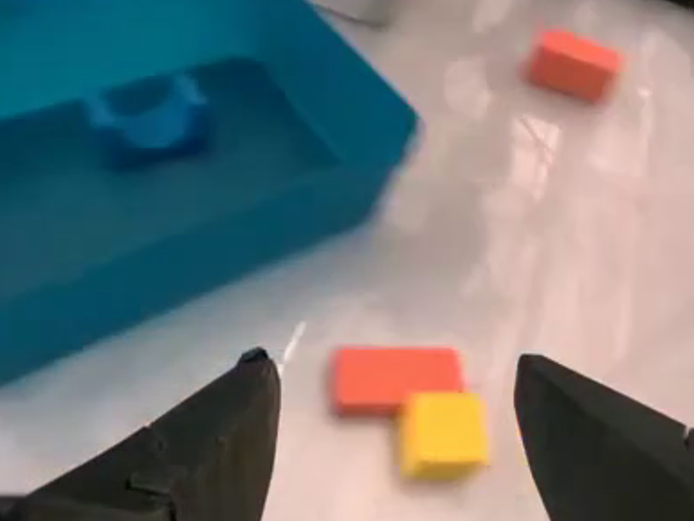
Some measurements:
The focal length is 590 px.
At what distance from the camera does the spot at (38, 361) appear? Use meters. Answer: 0.261
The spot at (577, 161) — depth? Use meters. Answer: 0.400
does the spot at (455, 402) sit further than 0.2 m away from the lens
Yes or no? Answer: Yes
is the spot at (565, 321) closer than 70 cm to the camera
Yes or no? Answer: Yes
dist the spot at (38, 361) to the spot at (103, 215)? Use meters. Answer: 0.093
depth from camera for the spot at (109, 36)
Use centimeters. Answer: 35.5
